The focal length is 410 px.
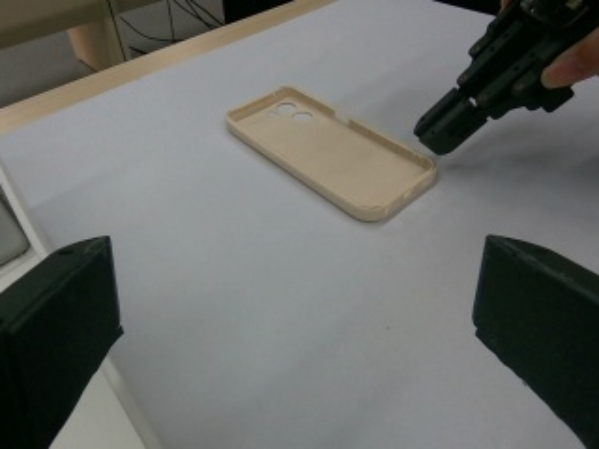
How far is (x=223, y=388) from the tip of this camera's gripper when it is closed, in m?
0.118

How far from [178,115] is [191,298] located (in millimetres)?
205

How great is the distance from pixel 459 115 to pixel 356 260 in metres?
0.128

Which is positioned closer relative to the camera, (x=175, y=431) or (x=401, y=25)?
(x=175, y=431)

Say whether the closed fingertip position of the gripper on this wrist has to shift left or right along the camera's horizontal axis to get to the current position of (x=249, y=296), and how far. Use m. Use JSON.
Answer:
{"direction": "left", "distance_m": 0.029}

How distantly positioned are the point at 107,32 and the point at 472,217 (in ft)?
5.679

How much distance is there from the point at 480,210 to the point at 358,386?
0.519 ft

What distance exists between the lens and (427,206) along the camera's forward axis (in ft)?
0.959

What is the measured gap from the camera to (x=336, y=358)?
0.698ft

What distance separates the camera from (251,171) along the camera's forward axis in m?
0.315

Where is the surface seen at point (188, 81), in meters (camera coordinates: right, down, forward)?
(-0.117, -0.150, 0.415)

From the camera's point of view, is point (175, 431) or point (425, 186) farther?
point (425, 186)

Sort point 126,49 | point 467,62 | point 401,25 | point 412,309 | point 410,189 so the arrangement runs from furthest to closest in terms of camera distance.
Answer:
point 126,49 → point 401,25 → point 467,62 → point 410,189 → point 412,309

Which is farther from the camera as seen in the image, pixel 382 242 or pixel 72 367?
pixel 382 242

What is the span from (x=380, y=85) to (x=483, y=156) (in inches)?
5.13

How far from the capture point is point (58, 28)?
1.423 meters

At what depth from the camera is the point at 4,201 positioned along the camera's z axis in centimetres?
23.1

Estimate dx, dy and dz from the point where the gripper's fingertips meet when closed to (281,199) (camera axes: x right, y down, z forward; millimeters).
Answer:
(-13, -26, 181)

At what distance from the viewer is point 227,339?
217mm

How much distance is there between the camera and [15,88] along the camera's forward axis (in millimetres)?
1776

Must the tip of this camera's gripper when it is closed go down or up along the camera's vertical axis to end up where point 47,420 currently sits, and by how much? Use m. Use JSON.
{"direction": "down", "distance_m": 0.024}

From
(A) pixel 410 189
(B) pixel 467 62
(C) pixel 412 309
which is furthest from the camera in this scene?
(B) pixel 467 62

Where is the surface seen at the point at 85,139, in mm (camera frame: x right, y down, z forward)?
(-189, -75, 341)

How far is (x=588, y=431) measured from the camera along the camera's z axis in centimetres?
7.1

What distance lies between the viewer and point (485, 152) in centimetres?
33.9

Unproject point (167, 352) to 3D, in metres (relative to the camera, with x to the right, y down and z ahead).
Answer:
(-0.070, 0.068, 0.210)

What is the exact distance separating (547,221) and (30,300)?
0.307 metres
